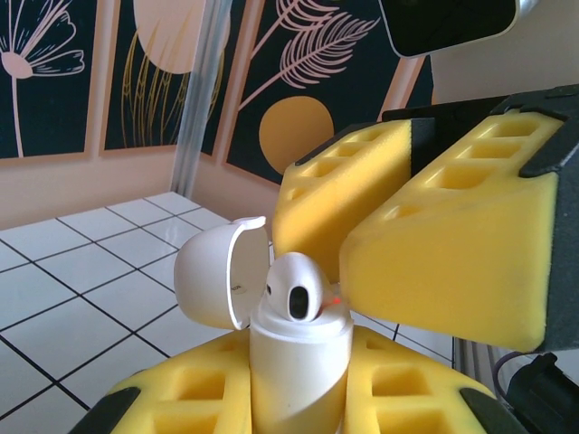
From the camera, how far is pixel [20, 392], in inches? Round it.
approx. 13 in
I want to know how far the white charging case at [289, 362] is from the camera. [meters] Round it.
approx. 0.06 m
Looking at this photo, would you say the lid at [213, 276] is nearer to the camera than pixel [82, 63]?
yep
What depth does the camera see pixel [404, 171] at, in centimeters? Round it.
approx. 11 cm
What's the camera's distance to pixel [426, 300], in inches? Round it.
approx. 3 in
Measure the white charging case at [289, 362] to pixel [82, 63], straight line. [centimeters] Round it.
approx. 67 cm
